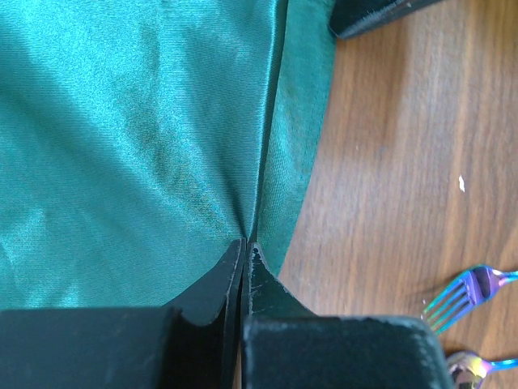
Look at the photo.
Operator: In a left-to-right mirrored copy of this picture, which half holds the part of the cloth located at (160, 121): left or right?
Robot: right
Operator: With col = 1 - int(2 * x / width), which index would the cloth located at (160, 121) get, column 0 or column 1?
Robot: column 1
